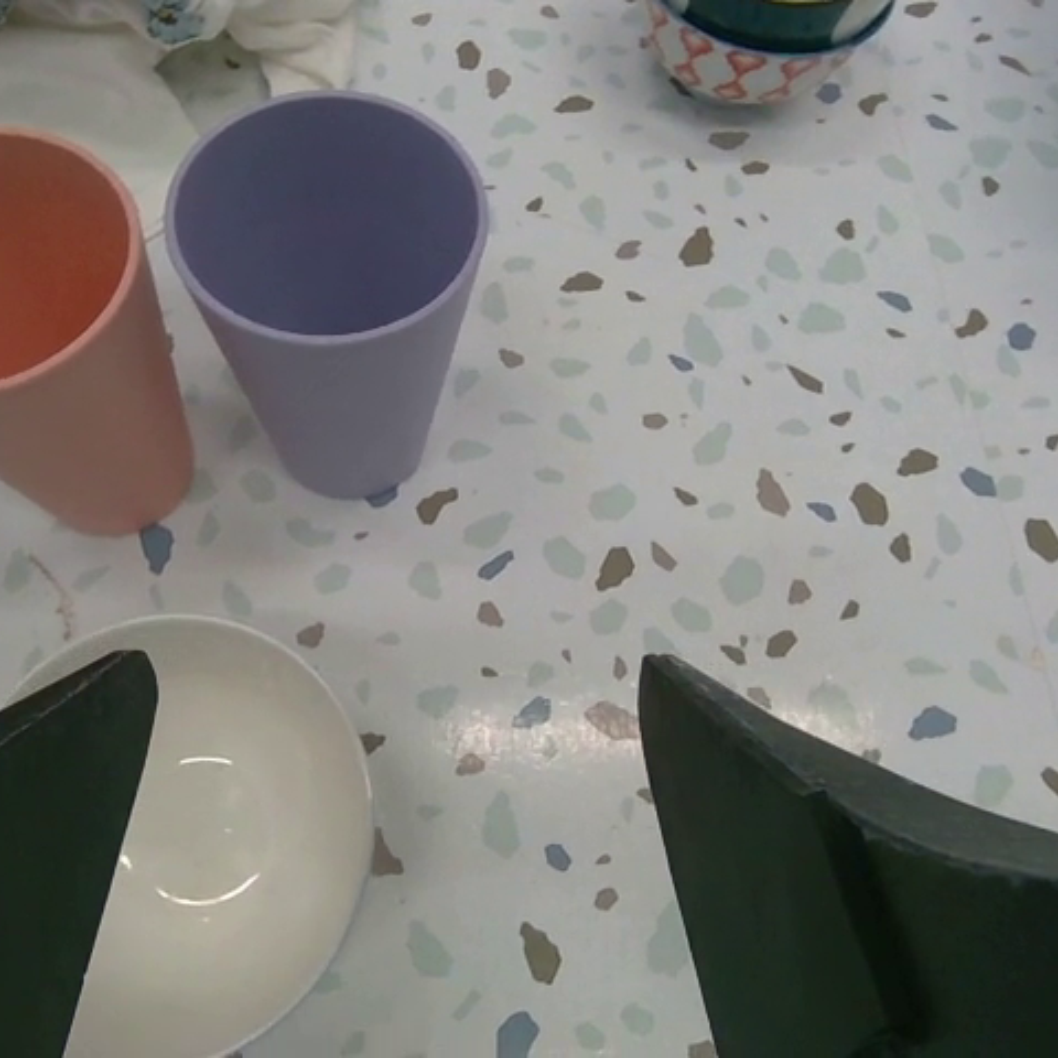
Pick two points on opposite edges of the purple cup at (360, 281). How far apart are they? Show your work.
Actual size ≈ 10.5 cm
Opposite edges: (264, 107), (433, 414)
Apparent size = √((433 - 264)² + (414 - 107)²) = 350 px
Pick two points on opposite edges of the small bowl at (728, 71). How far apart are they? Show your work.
Actual size ≈ 8.2 cm
Opposite edges: (655, 52), (849, 55)
Apparent size = √((849 - 655)² + (55 - 52)²) = 194 px
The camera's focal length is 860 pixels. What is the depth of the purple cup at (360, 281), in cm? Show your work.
Depth = focal length × actual size / apparent size = 860 × 10.5 / 350 = 25.8 cm
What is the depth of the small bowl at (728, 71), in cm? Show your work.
Depth = focal length × actual size / apparent size = 860 × 8.2 / 194 = 36.4 cm
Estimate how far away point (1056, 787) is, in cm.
30.6
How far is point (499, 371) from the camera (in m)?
0.361
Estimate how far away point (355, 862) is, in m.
0.260
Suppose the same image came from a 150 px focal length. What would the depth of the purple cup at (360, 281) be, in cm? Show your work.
Depth = focal length × actual size / apparent size = 150 × 10.5 / 350 = 4.5 cm
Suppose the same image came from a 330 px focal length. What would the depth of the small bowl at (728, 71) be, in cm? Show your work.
Depth = focal length × actual size / apparent size = 330 × 8.2 / 194 = 13.9 cm
